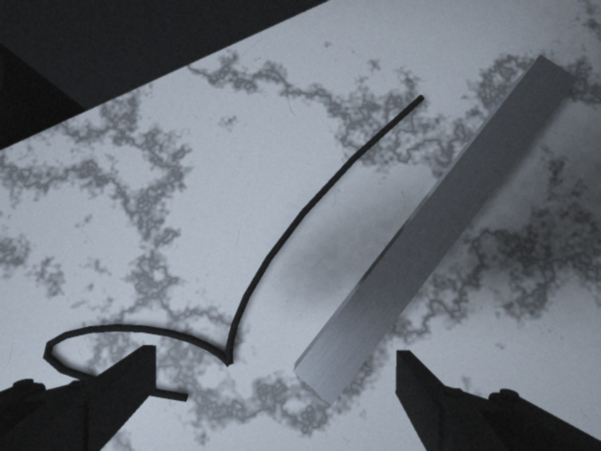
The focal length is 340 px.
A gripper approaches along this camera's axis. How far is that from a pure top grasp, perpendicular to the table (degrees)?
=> 10
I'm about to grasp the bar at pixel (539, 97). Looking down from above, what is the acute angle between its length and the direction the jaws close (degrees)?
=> 52
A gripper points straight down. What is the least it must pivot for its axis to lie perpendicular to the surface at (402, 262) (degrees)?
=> 0
